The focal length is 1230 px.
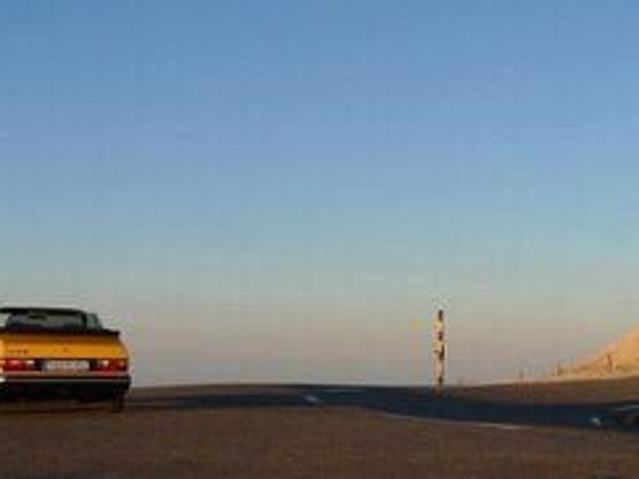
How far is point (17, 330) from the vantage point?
1898cm

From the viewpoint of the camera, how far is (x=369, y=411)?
68.4 ft

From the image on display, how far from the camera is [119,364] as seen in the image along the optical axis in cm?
1889

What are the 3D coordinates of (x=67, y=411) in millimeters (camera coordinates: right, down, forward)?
(-3944, 2756, 20273)

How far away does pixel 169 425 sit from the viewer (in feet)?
57.3

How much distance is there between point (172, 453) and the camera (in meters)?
13.3

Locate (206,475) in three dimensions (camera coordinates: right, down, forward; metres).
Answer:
(-1.00, 2.13, 11.33)

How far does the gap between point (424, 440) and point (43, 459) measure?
175 inches

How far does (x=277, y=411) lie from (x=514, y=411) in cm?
531

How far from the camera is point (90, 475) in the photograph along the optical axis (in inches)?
448

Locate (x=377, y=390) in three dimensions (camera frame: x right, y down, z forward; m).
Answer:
(1.43, 3.70, 30.07)

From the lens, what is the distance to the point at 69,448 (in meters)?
14.0

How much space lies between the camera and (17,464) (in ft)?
40.6

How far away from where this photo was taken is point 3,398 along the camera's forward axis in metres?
18.5
